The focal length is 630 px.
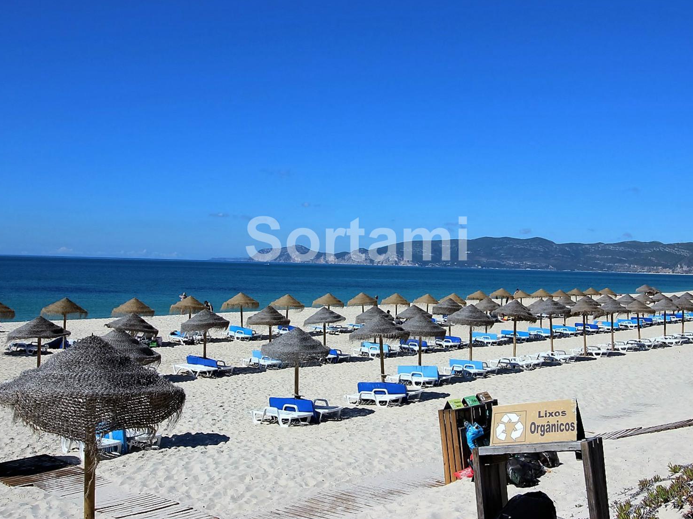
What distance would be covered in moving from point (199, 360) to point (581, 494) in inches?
457

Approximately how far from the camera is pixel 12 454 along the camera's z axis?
9003mm

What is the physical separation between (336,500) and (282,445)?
260 cm

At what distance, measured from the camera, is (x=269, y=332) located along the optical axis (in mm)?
23165

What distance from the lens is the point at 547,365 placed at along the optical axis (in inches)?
729

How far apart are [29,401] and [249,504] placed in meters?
2.98

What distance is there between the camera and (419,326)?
16.5m

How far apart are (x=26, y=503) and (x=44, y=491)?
15.9 inches

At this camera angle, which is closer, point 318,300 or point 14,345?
point 14,345

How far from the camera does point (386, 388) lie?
1273 cm

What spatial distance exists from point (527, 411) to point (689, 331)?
95.2ft

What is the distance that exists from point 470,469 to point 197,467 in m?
3.55

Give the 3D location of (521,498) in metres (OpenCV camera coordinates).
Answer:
(1.02, 1.39, 3.67)

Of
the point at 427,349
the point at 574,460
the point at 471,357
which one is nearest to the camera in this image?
the point at 574,460

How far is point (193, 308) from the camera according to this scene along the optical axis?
2363 cm

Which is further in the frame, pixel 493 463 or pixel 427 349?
pixel 427 349

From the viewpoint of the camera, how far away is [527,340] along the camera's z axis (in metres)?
24.8

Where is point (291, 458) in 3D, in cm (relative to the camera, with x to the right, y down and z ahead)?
(-76, 277, 886)

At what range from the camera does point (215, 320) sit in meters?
18.3

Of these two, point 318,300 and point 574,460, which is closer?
point 574,460

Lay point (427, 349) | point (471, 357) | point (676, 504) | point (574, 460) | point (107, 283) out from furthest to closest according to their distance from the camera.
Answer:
point (107, 283), point (427, 349), point (471, 357), point (574, 460), point (676, 504)

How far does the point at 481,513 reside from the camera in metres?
3.56

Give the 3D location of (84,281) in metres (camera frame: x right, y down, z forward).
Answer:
(-31.74, 2.66, 77.00)
